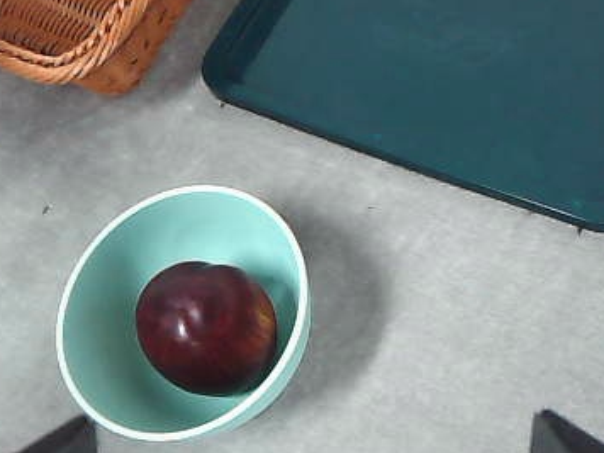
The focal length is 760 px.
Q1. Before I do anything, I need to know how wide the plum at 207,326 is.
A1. approx. 2.5 inches

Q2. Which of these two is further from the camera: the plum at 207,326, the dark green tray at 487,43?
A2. the dark green tray

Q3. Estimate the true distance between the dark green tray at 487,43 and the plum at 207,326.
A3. approx. 8.6 inches

